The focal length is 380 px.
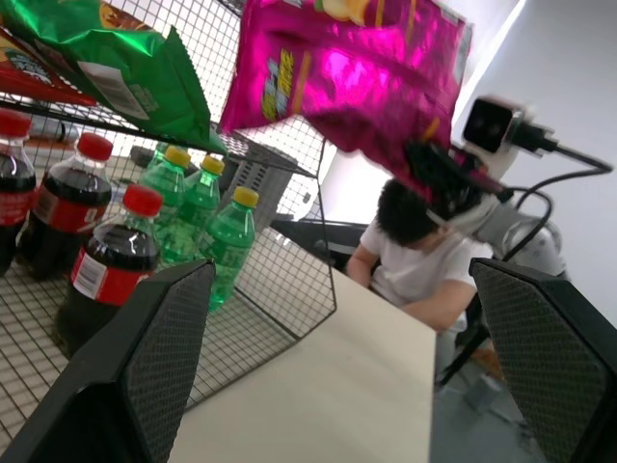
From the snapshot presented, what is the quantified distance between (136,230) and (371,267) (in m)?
0.996

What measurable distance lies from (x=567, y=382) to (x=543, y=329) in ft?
0.035

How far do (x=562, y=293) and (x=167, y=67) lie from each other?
0.179 meters

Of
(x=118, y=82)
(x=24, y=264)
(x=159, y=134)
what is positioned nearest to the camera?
(x=118, y=82)

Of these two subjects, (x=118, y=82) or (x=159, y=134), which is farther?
(x=159, y=134)

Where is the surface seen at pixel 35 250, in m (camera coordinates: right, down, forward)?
(-0.264, 0.016, 0.363)

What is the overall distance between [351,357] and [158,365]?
1.654ft

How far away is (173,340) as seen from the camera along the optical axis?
0.244 ft

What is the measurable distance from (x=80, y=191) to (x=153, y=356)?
1.133 ft

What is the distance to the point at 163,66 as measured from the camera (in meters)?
0.174

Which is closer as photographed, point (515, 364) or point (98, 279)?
point (515, 364)

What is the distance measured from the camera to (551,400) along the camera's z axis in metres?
0.070

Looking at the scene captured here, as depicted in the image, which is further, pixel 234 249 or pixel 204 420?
pixel 234 249

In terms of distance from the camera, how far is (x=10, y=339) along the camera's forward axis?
0.310 meters

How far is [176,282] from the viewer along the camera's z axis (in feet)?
0.265

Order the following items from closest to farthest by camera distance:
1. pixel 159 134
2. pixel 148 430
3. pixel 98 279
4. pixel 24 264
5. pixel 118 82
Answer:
pixel 148 430 → pixel 118 82 → pixel 159 134 → pixel 98 279 → pixel 24 264

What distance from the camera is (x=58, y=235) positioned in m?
0.360

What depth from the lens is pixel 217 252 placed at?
0.437m

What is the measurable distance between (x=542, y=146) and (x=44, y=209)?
45.6 centimetres

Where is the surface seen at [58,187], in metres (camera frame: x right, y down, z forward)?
(-0.229, -0.042, 0.344)

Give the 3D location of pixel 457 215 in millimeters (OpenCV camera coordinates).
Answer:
(151, -18, 379)

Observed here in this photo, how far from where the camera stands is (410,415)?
1.572ft

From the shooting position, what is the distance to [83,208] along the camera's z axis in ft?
1.177
